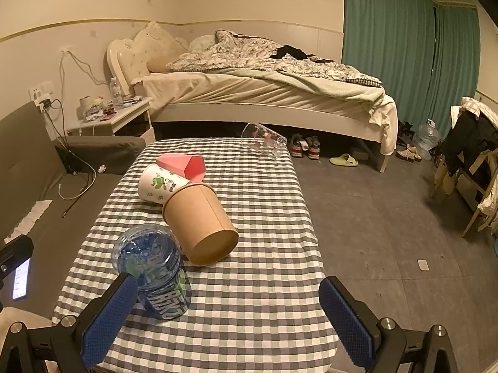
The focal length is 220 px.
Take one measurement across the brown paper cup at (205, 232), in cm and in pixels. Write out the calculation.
True size ≈ 11.5 cm
Opposite edges: (179, 188), (221, 259)
Size in the image = √((221 - 179)² + (259 - 188)²) = 82 px
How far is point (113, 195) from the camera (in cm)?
42.0
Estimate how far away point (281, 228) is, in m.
0.349
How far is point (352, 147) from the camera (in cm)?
154.2
